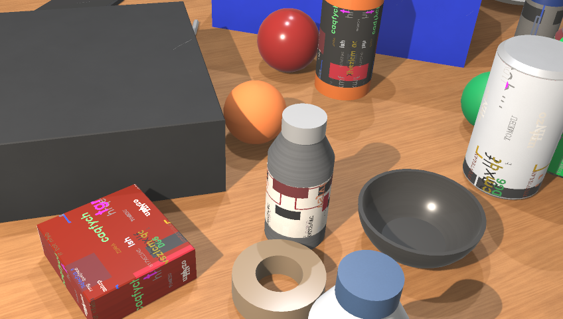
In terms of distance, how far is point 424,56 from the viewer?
2.257 ft

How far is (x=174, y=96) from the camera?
473mm

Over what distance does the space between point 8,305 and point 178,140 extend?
0.160 meters

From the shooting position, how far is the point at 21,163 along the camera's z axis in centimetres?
42.8

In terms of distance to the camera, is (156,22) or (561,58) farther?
(156,22)

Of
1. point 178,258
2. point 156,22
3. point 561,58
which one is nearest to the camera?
point 178,258

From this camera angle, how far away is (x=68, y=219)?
1.374 ft

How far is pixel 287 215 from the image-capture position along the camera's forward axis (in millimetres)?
426

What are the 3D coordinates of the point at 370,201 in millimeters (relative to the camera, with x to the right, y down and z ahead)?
(68, 32, 464)

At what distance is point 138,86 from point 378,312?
0.297 m

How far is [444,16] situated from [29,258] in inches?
18.79

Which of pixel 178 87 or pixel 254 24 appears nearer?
pixel 178 87

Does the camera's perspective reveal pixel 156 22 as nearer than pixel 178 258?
No

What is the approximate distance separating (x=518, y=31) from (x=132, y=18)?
0.440 m

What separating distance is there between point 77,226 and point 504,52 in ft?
1.097

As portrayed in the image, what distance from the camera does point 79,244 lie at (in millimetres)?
401

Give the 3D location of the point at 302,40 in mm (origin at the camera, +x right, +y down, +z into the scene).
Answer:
(21, -120, 613)

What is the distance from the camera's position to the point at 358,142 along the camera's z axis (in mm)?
561

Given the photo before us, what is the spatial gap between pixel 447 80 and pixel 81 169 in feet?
1.323

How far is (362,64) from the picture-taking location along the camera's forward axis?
0.596 meters

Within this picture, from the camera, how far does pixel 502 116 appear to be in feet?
1.524

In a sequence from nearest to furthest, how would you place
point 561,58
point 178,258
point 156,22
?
point 178,258
point 561,58
point 156,22

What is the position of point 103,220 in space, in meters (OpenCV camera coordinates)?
(-0.124, 0.043, 0.419)
